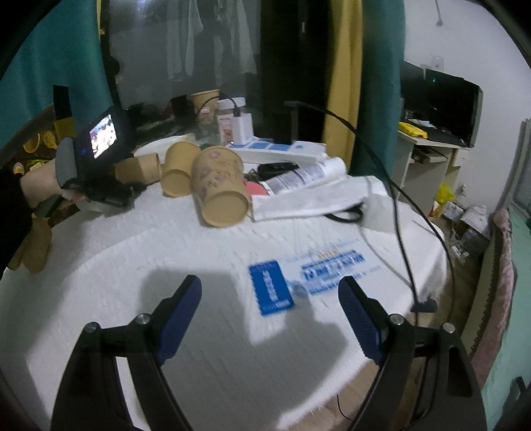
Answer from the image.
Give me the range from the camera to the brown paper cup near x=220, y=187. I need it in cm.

Estimated at 22 centimeters.

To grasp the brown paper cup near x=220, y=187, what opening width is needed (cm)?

Looks like 6 centimeters.

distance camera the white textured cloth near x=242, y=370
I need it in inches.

5 inches or so.

